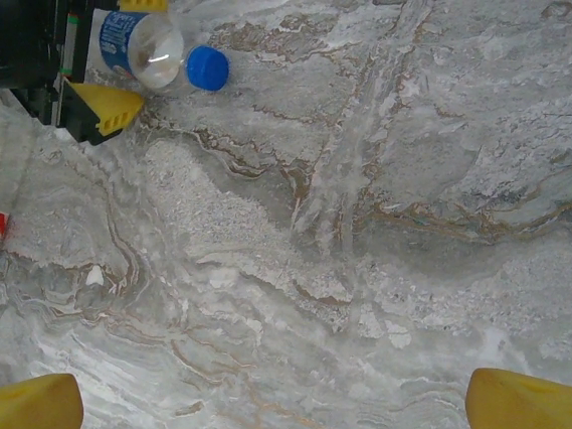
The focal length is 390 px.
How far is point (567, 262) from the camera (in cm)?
19.2
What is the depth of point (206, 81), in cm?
29.5
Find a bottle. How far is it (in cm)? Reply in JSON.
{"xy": [141, 45], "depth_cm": 30.7}
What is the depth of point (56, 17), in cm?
24.1
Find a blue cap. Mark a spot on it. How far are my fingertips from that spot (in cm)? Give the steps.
Where the fingertips would meet: at (275, 391), depth ~ 9.3 cm
Blue cap: at (207, 64), depth ~ 28.8 cm
Ahead = object depth - fingertip depth = 28.8 - 9.3 = 19.5 cm
Right of the fingertips ~ -4.8 cm
Down from the fingertips ~ -16.6 cm
Distance = sqrt(ahead**2 + right**2 + down**2) = sqrt(19.5**2 + (-4.8)**2 + (-16.6)**2) = 26.1 cm
